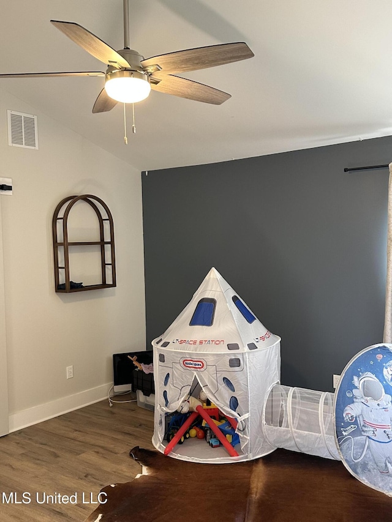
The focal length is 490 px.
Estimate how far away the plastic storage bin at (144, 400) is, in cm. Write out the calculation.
Endpoints: (137, 390), (153, 411)
Actual size ≈ 22.9 cm
Apparent size = √((153 − 137)² + (411 − 390)²) = 26 px
Depth = focal length × actual size ÷ apparent size = 490 × 22.9 ÷ 26 = 431.6 cm
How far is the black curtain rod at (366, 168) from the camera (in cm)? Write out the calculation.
Endpoints: (343, 170), (388, 166)
Actual size ≈ 33.4 cm
Apparent size = √((388 − 343)² + (170 − 166)²) = 45 px
Depth = focal length × actual size ÷ apparent size = 490 × 33.4 ÷ 45 = 363.7 cm
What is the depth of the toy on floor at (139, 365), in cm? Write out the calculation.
Endpoints: (128, 357), (153, 369)
Actual size ≈ 24.3 cm
Apparent size = √((153 − 128)² + (369 − 357)²) = 28 px
Depth = focal length × actual size ÷ apparent size = 490 × 24.3 ÷ 28 = 425.2 cm
